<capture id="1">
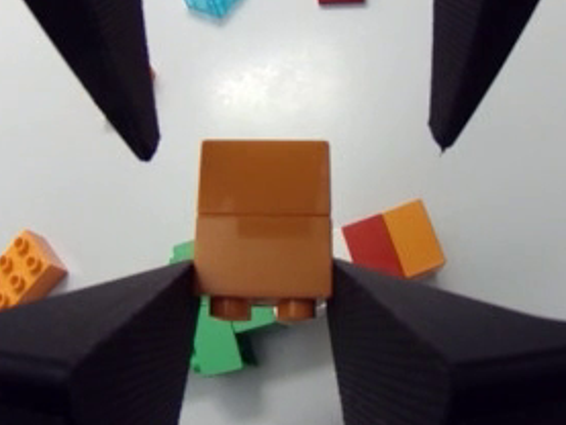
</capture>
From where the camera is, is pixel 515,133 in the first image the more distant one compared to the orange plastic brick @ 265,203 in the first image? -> Yes.
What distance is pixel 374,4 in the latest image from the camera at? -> 11 inches.
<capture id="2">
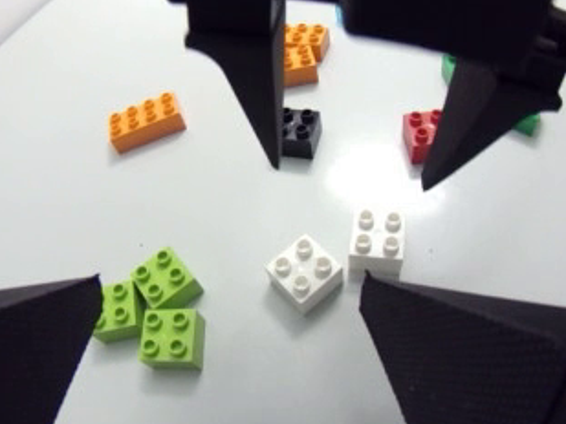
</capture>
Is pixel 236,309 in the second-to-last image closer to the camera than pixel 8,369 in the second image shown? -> No.
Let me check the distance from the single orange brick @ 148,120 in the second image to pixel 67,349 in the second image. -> 10 inches.
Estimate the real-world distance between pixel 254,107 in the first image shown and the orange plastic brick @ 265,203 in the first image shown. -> 6 inches.
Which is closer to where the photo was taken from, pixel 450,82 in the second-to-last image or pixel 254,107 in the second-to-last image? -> Pixel 450,82 in the second-to-last image.
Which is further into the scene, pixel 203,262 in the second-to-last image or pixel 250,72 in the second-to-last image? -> Pixel 250,72 in the second-to-last image.
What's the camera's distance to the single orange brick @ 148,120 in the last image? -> 13 inches.
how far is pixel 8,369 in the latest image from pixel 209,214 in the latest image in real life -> 9 inches.
